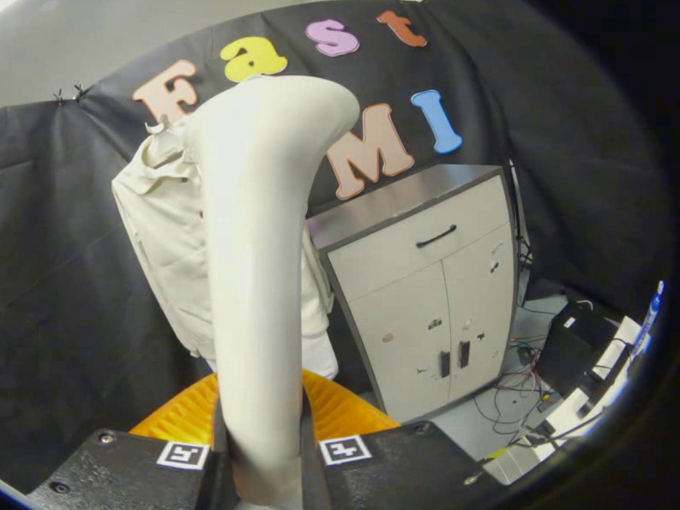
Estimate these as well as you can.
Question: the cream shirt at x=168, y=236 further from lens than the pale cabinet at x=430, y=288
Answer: No.

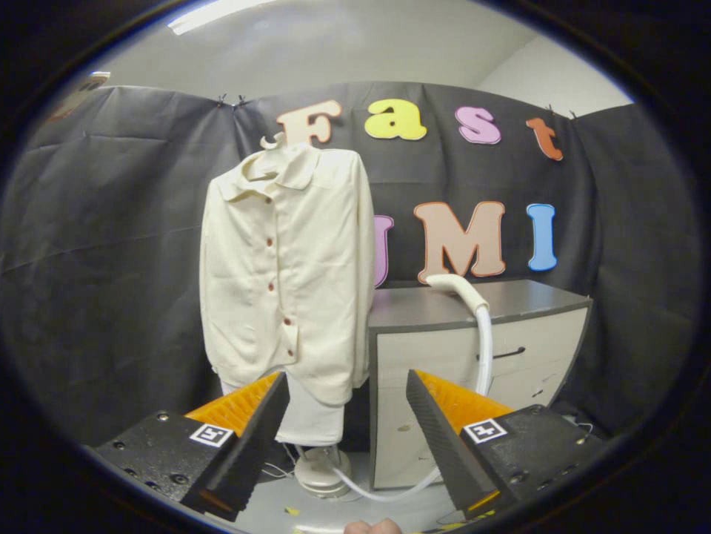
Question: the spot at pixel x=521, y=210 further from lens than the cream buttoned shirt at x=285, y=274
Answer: Yes.

